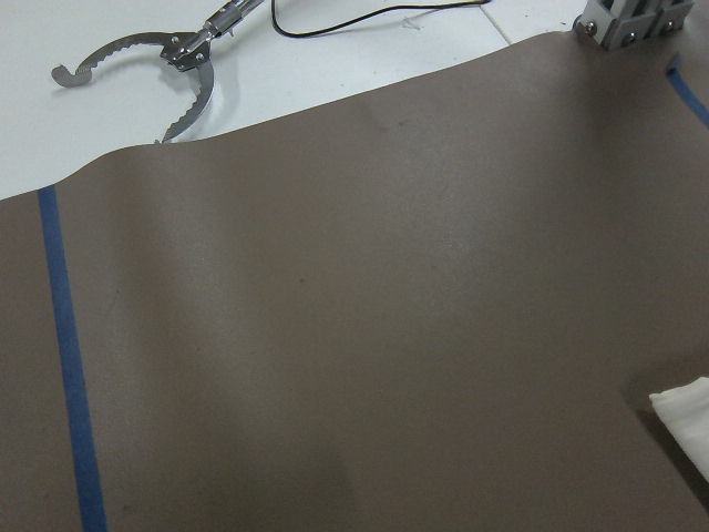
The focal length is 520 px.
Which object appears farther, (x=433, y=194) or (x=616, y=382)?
(x=433, y=194)

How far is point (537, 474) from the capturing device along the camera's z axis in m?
0.228

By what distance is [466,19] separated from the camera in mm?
533

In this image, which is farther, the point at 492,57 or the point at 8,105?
the point at 8,105

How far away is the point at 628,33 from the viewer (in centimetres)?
34.2

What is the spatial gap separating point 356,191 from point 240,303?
3.68 inches

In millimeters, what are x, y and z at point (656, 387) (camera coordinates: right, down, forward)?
(144, 57, 246)

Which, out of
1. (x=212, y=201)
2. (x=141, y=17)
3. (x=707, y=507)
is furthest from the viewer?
(x=141, y=17)

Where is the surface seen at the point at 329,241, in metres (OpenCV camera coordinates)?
(-0.014, -0.016, 0.286)

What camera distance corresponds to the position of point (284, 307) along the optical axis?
267mm

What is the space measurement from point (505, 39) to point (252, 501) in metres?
0.486

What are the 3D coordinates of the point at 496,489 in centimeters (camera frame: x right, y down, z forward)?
(6.2, 9.7, 22.6)

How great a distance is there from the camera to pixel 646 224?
289 mm

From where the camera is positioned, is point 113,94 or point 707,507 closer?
point 707,507

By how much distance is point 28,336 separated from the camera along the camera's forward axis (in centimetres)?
26.1

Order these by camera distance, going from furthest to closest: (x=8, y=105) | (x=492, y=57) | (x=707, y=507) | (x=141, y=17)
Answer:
1. (x=141, y=17)
2. (x=8, y=105)
3. (x=492, y=57)
4. (x=707, y=507)

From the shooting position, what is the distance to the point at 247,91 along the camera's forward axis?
0.486m

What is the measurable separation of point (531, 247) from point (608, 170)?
0.250 ft

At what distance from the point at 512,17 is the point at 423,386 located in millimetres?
448

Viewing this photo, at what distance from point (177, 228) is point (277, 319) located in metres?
0.081

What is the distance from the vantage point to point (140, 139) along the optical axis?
459mm

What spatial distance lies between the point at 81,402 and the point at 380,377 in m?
0.143

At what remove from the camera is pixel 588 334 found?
0.259 meters
